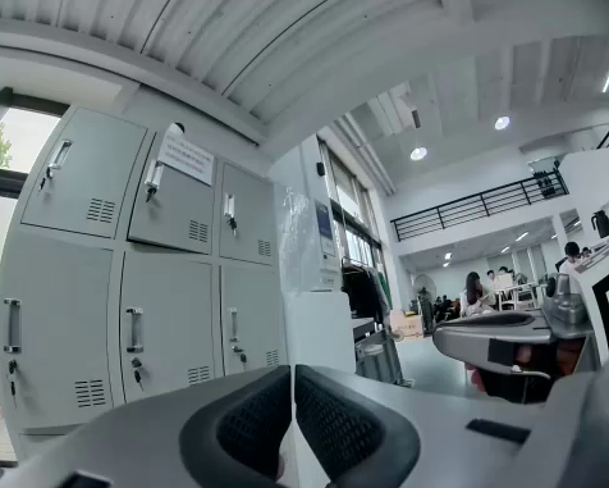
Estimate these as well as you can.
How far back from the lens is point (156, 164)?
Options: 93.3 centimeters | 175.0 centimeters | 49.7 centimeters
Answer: 49.7 centimeters
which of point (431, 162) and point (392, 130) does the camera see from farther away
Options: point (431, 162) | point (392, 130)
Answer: point (431, 162)
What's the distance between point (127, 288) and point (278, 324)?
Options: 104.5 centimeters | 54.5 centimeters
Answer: 54.5 centimeters
